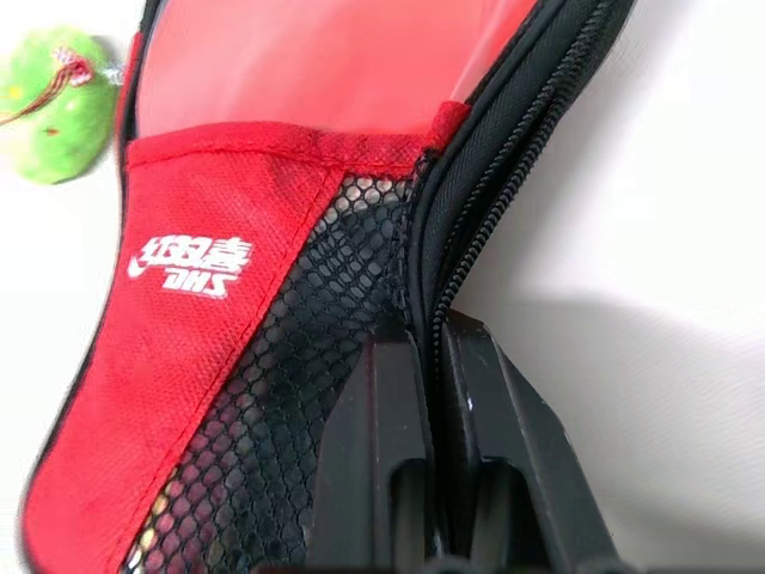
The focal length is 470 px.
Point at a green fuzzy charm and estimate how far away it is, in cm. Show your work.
Pixel: (56, 98)
Edge pixels: (58, 28), (58, 181)
Apparent span = 181 - 28 = 153 px
Real span ≈ 7.1 cm
Depth = focal length × real span / apparent span = 470 × 7.1 / 153 = 21.8 cm
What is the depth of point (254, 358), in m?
0.106
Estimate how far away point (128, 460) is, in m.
0.108
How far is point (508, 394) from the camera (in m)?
0.069
